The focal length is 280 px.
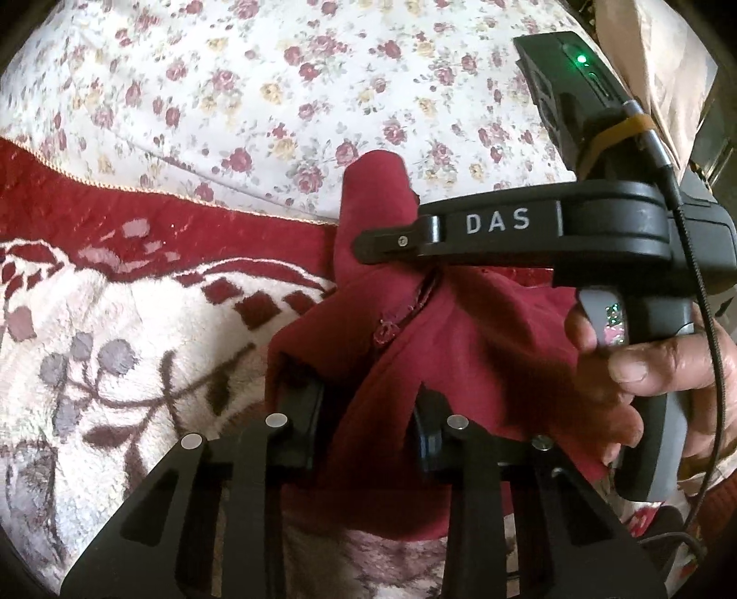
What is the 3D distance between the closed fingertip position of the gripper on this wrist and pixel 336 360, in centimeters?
3.0

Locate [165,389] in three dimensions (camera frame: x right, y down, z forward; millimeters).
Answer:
(-105, 46, 117)

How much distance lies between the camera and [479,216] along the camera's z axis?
70 millimetres

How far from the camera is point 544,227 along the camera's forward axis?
0.193 ft

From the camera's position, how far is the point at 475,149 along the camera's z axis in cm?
30.5

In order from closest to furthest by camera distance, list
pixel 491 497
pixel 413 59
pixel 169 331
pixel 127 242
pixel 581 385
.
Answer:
pixel 491 497 < pixel 581 385 < pixel 169 331 < pixel 127 242 < pixel 413 59

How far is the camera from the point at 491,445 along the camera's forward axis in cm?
6.6

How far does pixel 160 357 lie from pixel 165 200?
0.187m

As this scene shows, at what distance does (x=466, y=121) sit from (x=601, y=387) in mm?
336

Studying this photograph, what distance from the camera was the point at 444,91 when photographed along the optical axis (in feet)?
0.872

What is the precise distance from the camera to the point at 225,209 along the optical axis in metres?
0.257

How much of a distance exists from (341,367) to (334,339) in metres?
0.011

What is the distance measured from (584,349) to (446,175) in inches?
11.03

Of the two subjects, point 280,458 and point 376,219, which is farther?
point 376,219

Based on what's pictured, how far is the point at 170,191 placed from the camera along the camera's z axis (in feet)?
0.770

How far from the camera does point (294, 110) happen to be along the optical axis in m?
0.231

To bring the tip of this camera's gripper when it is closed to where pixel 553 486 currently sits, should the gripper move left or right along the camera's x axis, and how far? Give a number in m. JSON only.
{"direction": "right", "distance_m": 0.049}

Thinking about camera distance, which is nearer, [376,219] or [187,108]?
[376,219]

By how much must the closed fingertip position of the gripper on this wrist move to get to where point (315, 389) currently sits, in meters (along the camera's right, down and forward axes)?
(-0.017, -0.004, -0.036)

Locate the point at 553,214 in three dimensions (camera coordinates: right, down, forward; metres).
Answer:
(0.047, -0.022, 0.057)

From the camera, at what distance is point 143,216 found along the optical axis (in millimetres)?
194

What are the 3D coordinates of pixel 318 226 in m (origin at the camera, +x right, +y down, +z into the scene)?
(-0.049, -0.079, 0.291)

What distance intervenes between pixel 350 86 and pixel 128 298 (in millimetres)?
283

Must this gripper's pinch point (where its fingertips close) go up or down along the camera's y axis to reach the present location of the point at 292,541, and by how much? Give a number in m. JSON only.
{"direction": "down", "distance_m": 0.073}

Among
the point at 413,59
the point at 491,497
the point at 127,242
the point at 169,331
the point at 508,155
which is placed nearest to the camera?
the point at 491,497

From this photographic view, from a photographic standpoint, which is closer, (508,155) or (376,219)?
(376,219)

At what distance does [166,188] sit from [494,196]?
0.310m
